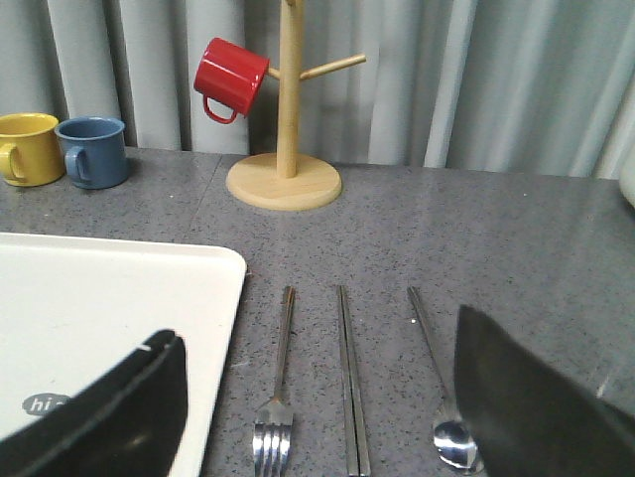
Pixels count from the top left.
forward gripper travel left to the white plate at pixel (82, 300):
11 inches
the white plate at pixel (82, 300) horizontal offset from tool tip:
8 inches left
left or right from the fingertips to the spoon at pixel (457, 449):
right
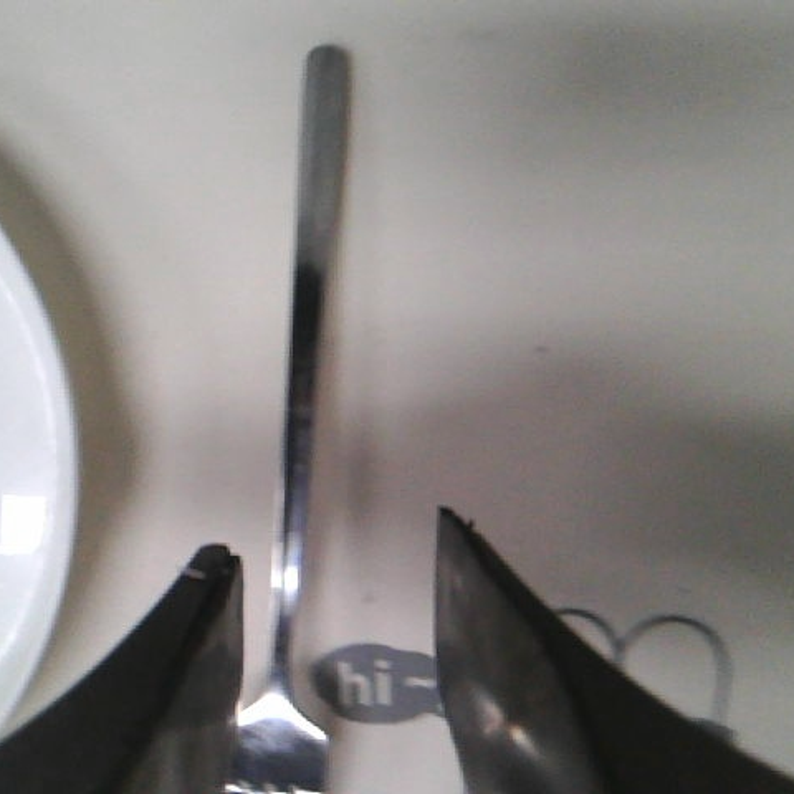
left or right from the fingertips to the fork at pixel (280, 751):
left
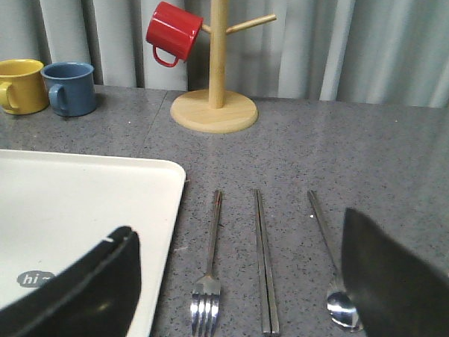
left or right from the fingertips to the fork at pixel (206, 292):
left
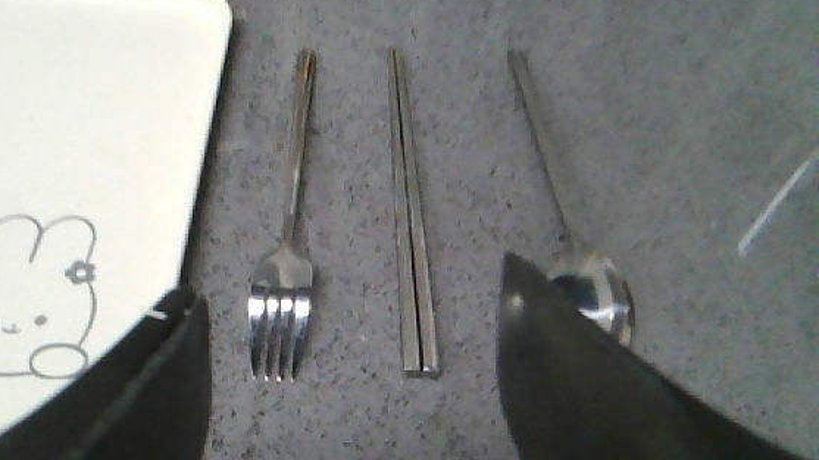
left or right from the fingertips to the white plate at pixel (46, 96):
left
